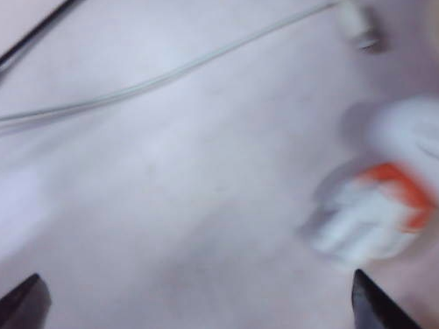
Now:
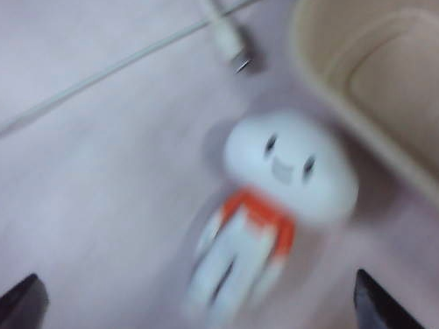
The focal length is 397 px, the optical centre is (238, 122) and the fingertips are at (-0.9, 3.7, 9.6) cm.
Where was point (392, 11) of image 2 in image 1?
out of view
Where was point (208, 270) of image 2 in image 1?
[337, 227]
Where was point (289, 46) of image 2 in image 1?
[427, 22]
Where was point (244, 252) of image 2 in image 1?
[377, 217]
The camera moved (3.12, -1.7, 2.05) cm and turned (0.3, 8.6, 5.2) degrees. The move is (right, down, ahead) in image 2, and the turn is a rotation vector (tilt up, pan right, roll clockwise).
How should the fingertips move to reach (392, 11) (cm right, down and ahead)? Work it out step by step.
In image 1: out of view, so can't triangulate
Estimated depth ≈ 20.7 cm
Right of the camera = (x − centre x) × depth / focal length = (392 − 238) × 20.7 / 397 = 8.0 cm
Down from the camera = (y − centre y) × depth / focal length = (11 − 122) × 20.7 / 397 = -5.8 cm
Offset = (right, down, depth) − fingertips = (8.0, -5.8, 20.7) − (-0.9, 3.7, 9.6) = (8.9, -9.5, 11.1) cm
Would the fingertips close on that exact spot? no
